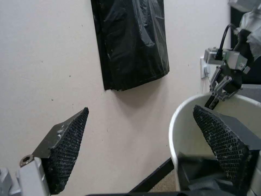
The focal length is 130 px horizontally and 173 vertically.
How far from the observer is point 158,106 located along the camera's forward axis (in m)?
0.623

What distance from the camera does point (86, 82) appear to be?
1.471 feet

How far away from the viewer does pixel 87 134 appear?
1.543 feet

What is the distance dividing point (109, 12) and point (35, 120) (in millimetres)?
334

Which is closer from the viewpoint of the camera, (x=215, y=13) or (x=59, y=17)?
(x=59, y=17)

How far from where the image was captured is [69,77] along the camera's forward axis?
1.384 ft

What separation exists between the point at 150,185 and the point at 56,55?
0.567 metres

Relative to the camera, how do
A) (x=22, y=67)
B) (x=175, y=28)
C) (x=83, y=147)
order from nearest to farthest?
(x=22, y=67), (x=83, y=147), (x=175, y=28)

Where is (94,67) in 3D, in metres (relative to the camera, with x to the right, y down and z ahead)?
(-0.125, -0.084, 0.456)

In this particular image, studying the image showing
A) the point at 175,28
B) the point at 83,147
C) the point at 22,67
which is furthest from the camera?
the point at 175,28

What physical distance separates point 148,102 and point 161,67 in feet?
0.485

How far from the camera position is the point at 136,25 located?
1.365 ft

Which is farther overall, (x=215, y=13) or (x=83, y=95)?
(x=215, y=13)

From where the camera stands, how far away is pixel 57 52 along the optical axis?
39.8cm

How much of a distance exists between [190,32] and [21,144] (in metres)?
0.764

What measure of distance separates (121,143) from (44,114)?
11.06 inches

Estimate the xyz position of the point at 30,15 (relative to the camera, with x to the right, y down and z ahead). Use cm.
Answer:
(-27.2, -17.1, 35.7)

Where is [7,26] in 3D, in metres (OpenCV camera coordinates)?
(-0.315, -0.139, 0.338)

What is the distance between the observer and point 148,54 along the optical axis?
0.441m

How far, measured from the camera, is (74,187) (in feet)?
1.520

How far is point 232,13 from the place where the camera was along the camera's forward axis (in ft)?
2.159

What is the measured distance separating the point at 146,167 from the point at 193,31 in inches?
21.89

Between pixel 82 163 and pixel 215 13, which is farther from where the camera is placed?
pixel 215 13
